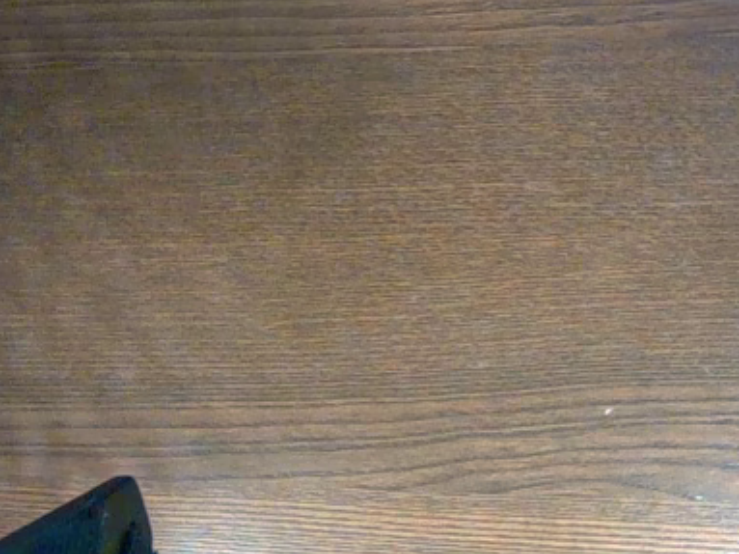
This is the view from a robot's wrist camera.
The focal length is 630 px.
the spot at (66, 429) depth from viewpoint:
11.1 in
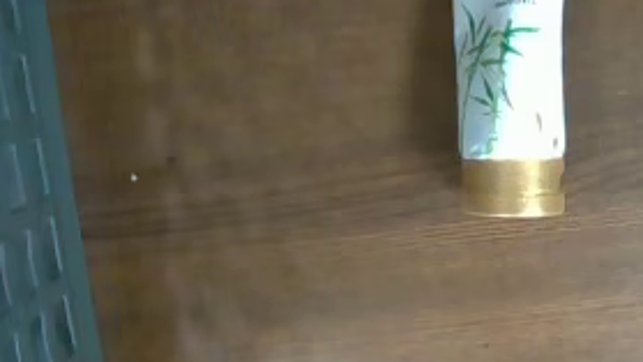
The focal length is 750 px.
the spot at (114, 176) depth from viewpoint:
16.2 in
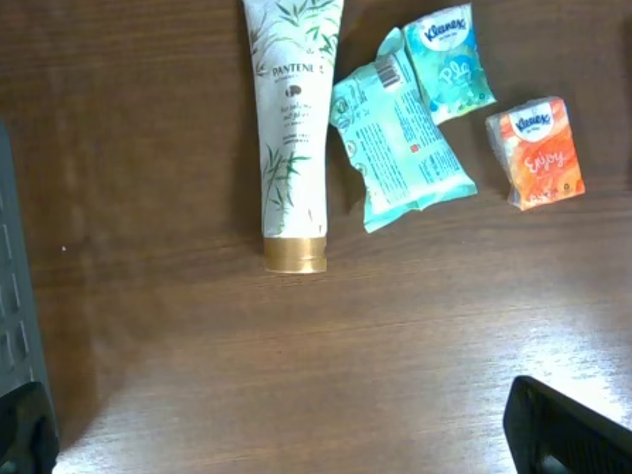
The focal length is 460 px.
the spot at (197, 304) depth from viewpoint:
14.9 in
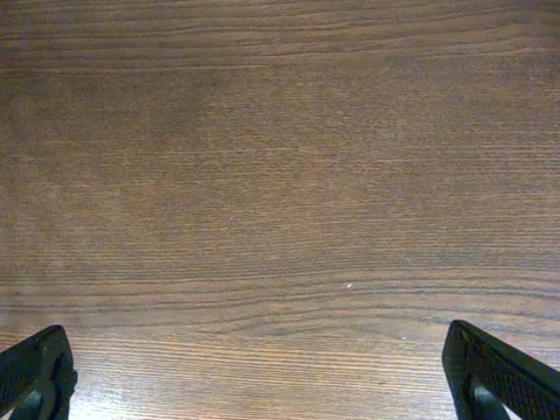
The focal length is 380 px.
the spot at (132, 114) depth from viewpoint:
9.8 in
